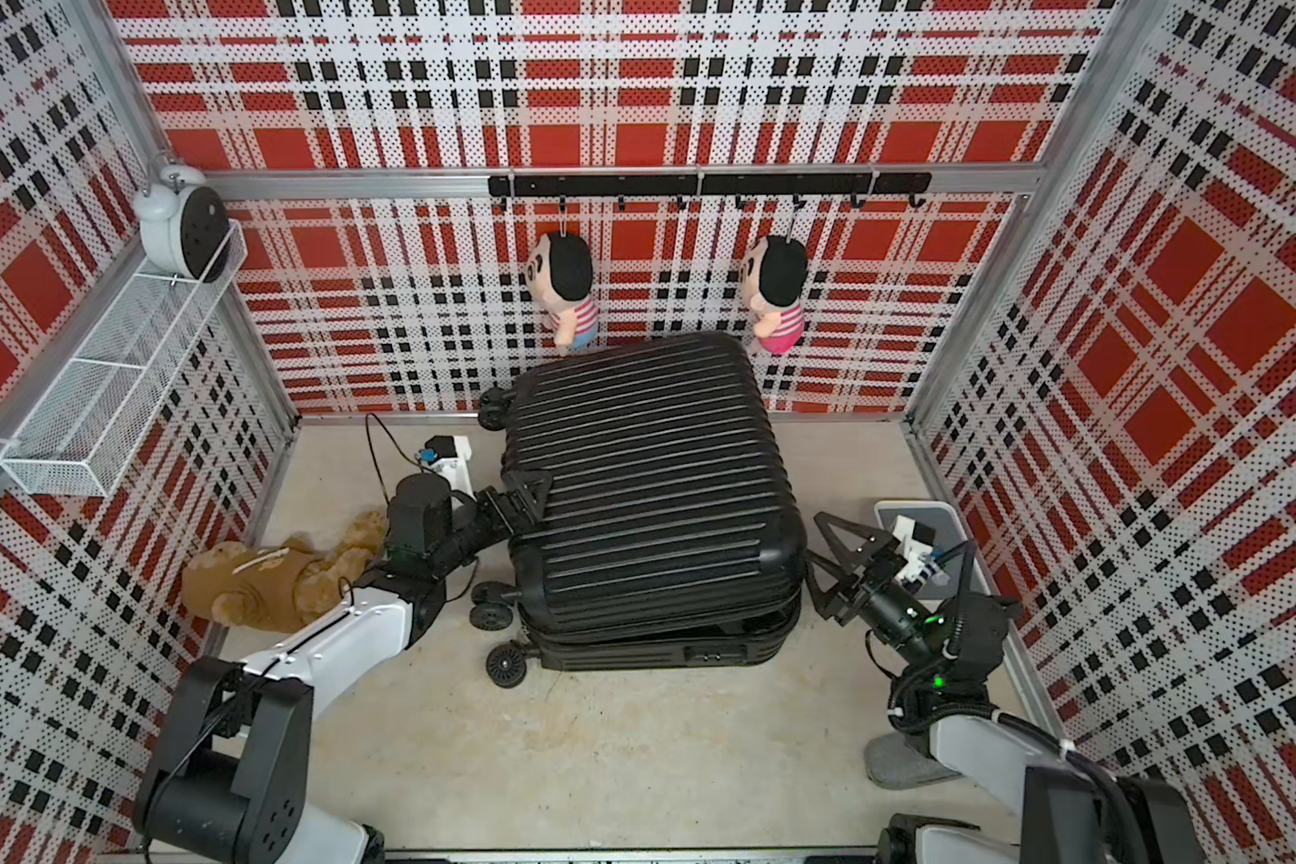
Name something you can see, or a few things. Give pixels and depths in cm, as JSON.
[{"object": "white wire mesh shelf", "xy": [86, 430], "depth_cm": 70.4}, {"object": "white alarm clock", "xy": [185, 227], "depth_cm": 80.3}]
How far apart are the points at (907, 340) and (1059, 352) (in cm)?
26.4
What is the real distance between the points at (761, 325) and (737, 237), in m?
0.14
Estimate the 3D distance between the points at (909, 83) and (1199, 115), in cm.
29.8
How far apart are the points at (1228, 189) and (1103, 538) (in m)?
0.41
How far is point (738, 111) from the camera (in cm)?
86.4
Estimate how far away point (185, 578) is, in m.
0.94
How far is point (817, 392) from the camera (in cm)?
125.9
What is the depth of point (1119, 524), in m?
0.83
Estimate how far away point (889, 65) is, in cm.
82.3
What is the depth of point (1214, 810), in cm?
70.8
